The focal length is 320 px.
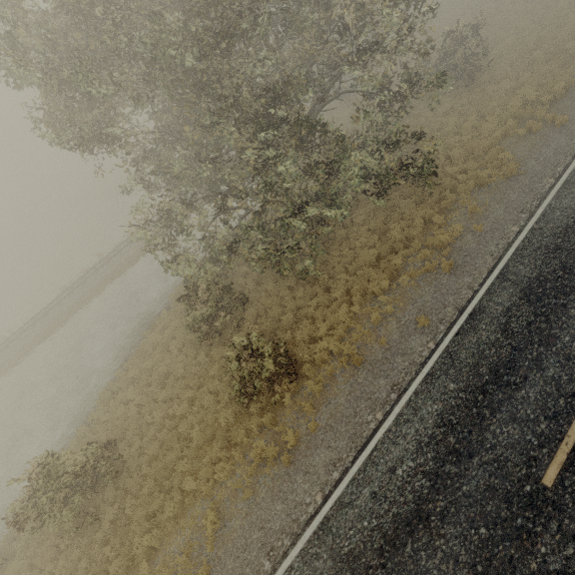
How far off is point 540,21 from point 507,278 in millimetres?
23961

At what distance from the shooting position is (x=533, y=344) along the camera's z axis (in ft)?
29.8

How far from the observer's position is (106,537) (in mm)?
12116

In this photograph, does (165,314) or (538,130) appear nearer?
(538,130)

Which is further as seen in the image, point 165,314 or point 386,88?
point 165,314

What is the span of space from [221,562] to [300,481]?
10.5 feet

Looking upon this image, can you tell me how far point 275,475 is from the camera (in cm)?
1059

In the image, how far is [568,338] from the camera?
8752 mm

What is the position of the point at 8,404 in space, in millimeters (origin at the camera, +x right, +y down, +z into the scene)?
(-20619, 8635, 24132)

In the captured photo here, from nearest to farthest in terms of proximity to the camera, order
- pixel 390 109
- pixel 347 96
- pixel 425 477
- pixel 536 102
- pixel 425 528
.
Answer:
1. pixel 425 528
2. pixel 425 477
3. pixel 390 109
4. pixel 536 102
5. pixel 347 96

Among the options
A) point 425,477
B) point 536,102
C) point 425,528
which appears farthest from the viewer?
point 536,102

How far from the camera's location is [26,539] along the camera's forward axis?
14.1m

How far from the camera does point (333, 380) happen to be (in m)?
11.8

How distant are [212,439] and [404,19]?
17732mm

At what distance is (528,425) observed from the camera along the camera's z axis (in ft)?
26.2

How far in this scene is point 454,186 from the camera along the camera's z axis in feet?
51.0

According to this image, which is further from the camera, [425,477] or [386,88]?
[386,88]

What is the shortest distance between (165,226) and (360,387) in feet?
37.7

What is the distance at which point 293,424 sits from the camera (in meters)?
11.4

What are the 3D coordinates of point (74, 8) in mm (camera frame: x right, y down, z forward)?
(-6506, -8535, 9621)

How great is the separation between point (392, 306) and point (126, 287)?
77.3 feet

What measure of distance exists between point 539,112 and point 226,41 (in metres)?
15.7
